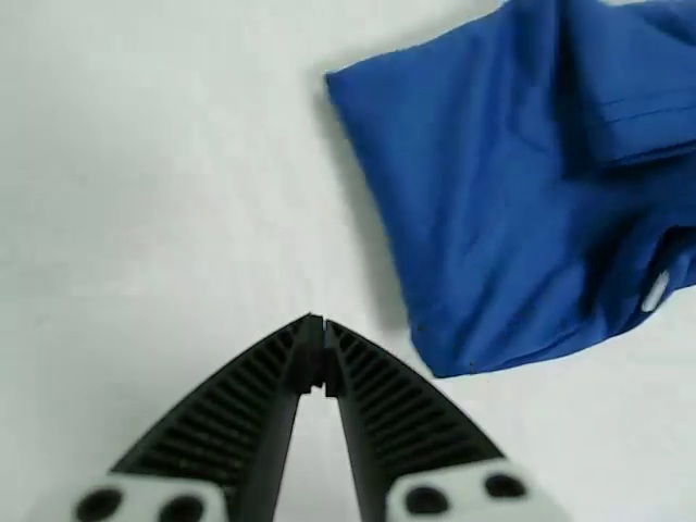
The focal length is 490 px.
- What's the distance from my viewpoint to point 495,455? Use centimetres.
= 8.2
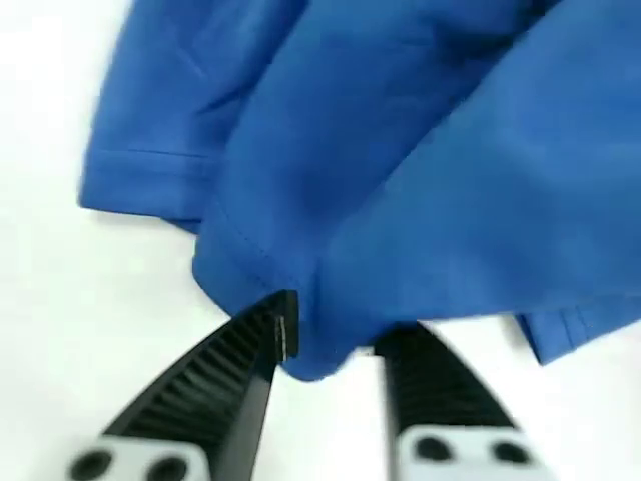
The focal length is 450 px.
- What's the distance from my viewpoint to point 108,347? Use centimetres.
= 17.4
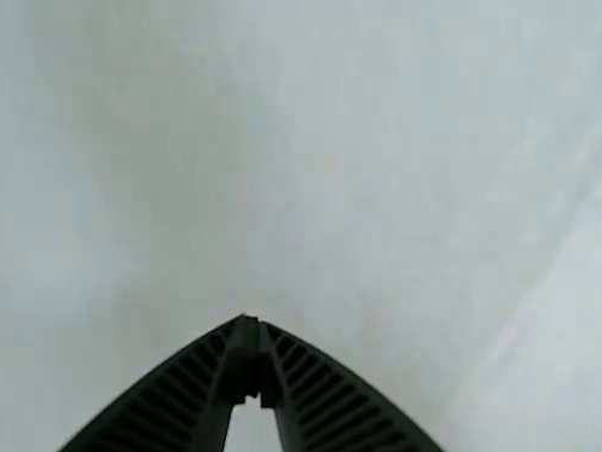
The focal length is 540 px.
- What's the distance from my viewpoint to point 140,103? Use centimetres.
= 17.2
